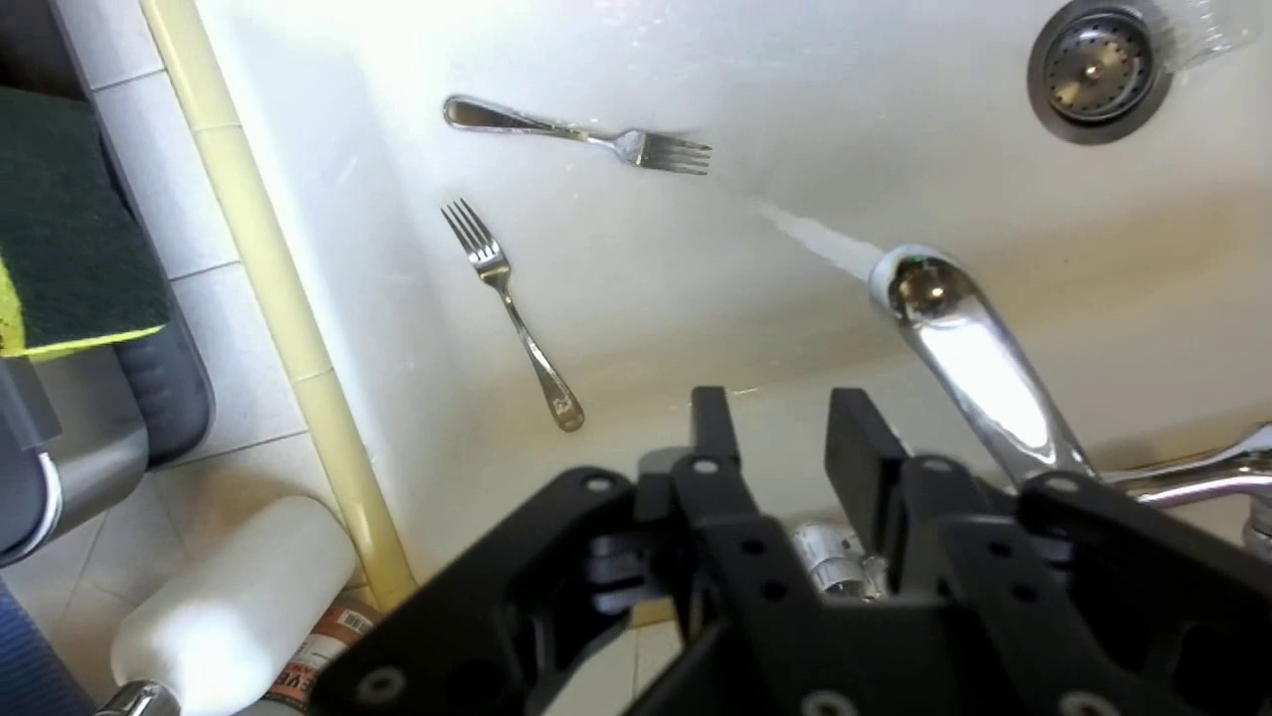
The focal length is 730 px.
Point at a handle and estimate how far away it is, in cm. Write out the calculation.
Pixel: (562, 404)
Endpoints: (503, 300), (577, 430)
Size in pixels = √((577 - 503)² + (430 - 300)²) = 150 px
Actual size ≈ 12.8 cm
Distance from the camera = focal length · actual size / size in pixels = 730 · 12.8 / 150 = 62.3 cm
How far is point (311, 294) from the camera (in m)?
0.46
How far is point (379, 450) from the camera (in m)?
0.48
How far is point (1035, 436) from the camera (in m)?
0.25
